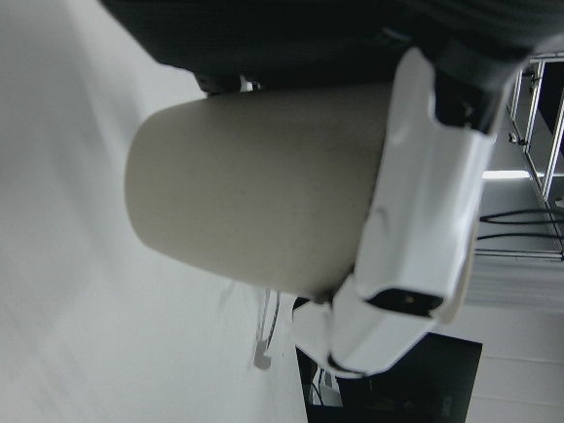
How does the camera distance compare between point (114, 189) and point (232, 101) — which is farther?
point (114, 189)

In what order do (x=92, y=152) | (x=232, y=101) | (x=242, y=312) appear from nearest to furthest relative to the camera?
(x=232, y=101) < (x=92, y=152) < (x=242, y=312)

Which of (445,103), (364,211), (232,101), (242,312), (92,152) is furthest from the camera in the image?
(242,312)

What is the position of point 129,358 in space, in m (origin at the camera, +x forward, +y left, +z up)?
(0.314, 0.106, -0.102)

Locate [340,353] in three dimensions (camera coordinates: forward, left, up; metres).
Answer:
(0.102, -0.013, -0.032)

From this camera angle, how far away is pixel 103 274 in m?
0.286

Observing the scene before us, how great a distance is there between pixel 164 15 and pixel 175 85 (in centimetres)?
30.5

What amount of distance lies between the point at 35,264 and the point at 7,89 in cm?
8.8

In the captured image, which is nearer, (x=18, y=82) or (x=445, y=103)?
(x=445, y=103)

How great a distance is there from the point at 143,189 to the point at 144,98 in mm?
213

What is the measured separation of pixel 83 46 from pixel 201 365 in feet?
0.963

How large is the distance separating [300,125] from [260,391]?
0.550m

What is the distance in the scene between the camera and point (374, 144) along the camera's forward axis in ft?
0.341

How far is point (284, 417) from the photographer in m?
0.718

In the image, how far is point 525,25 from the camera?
60 millimetres

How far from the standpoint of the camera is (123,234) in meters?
0.306

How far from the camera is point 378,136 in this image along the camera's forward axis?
10.4cm

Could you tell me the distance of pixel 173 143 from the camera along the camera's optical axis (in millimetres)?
134

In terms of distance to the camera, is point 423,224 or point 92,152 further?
point 92,152

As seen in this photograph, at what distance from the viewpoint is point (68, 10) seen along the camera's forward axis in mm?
252

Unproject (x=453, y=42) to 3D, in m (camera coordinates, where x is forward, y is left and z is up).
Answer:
(0.068, -0.026, 0.026)

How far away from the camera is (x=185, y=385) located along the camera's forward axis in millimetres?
395
